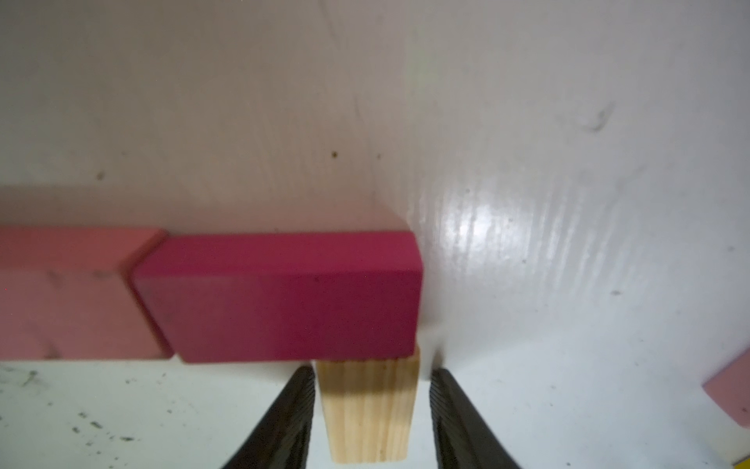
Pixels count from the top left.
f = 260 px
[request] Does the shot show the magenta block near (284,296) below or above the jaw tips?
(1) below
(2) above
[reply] (2) above
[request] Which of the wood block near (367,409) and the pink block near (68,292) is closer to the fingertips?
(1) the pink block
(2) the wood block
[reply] (2) the wood block
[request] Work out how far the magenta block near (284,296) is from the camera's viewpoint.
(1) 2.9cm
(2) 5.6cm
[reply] (2) 5.6cm
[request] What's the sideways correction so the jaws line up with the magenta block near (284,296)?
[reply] left: 1.9cm
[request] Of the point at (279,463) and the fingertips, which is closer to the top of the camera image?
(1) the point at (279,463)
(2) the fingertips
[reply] (2) the fingertips
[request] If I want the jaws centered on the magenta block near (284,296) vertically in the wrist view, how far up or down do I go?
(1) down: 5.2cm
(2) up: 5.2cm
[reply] (2) up: 5.2cm
